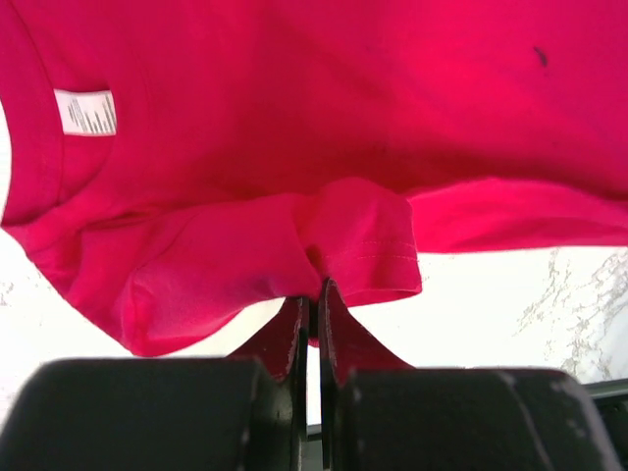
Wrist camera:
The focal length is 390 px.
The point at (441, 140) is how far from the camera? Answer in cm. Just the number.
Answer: 29.1
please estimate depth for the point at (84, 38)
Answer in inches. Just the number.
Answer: 8.3
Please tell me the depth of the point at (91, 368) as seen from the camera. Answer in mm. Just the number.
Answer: 33
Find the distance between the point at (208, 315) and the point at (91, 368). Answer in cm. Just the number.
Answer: 16.7
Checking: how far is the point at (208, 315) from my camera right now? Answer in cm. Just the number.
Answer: 19.4
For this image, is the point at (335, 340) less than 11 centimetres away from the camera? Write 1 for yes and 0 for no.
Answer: 1
